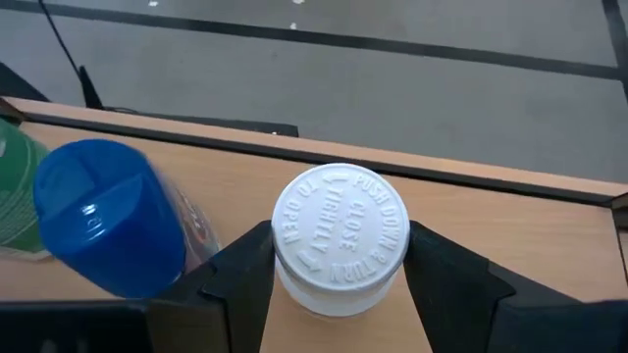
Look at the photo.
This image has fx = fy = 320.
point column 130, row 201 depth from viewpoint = 0.111 m
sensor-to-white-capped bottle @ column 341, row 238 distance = 0.096 m
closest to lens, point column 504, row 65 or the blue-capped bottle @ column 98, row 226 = The blue-capped bottle @ column 98, row 226
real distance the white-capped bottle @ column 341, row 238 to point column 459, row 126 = 1.351 m
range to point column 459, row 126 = 1.290 m
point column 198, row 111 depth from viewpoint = 1.302 m
